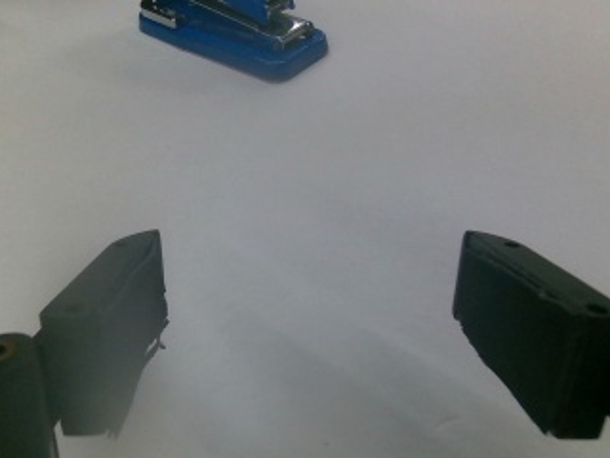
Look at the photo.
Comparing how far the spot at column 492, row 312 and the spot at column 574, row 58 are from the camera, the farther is the spot at column 574, row 58.
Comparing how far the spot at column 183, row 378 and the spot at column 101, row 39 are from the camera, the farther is the spot at column 101, row 39.
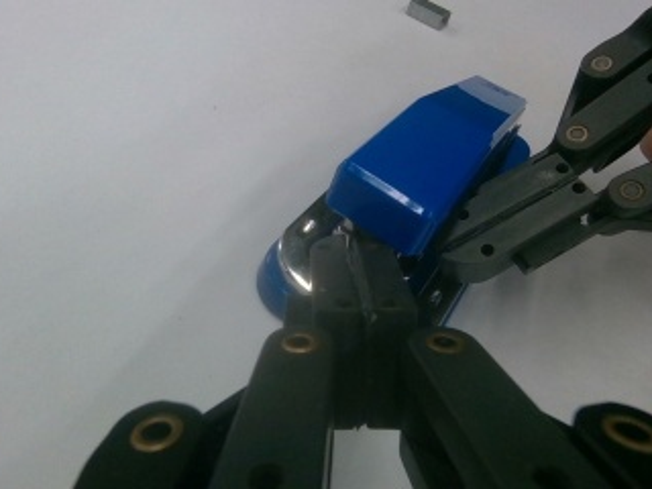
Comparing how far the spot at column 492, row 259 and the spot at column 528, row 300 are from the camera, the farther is the spot at column 528, row 300.
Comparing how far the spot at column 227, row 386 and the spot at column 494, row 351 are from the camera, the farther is the spot at column 494, row 351.
